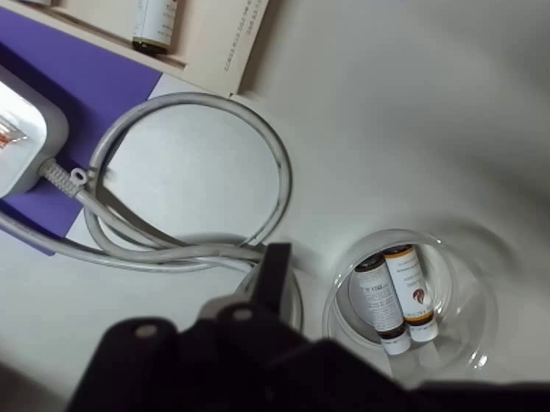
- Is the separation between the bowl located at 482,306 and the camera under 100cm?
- Yes
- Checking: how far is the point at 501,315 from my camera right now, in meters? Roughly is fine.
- Roughly 0.42m.
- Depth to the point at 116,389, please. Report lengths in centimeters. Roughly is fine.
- Roughly 9cm from the viewpoint.
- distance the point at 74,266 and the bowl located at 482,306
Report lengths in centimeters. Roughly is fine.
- Estimated: 32cm.
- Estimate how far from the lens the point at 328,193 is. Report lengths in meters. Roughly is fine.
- Roughly 0.41m.
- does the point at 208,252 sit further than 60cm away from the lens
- No
